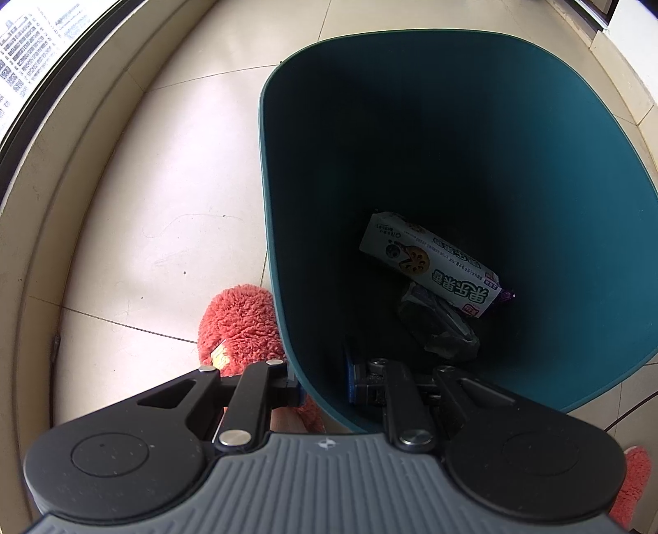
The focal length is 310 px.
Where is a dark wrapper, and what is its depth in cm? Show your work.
Position in the image: (440, 325)
Opposite edges: (419, 343), (453, 309)
Span in pixels = √((453 − 419)² + (343 − 309)²) = 48 px
Physical span ≈ 5.4 cm
Distance from the camera = focal length × physical span ÷ span in pixels = 310 × 5.4 ÷ 48 = 34.9 cm
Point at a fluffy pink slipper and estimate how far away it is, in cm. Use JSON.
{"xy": [241, 321], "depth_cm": 35.0}
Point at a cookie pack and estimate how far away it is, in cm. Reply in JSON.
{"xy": [432, 263], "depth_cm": 32.4}
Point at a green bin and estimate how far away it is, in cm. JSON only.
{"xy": [473, 123], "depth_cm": 22.4}
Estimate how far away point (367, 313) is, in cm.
36.6
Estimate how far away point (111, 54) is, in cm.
45.9
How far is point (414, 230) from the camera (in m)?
0.320
